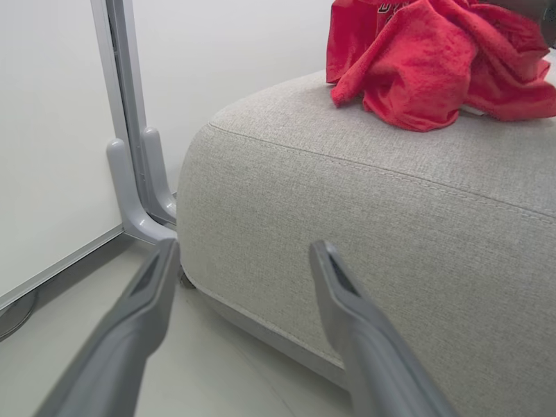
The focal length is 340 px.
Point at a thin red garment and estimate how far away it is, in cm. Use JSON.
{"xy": [436, 55], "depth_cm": 26.4}
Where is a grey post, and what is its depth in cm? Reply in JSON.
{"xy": [132, 124], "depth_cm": 60.6}
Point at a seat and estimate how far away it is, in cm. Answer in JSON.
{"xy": [436, 228], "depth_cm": 25.6}
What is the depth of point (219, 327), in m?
0.55
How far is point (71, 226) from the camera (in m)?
0.56
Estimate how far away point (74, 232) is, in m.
0.56
